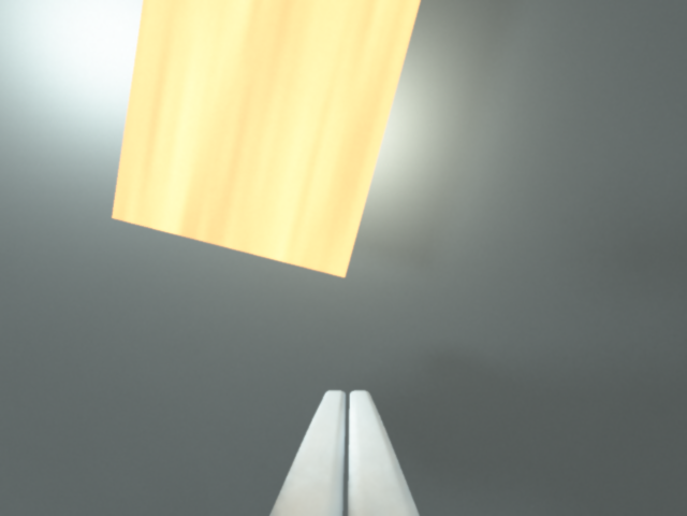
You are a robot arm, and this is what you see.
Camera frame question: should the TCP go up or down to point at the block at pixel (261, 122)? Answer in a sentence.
Shift up.
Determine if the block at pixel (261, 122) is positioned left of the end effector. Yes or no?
yes
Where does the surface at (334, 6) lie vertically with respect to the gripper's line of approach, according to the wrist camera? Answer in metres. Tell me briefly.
Should be 0.083 meters up.
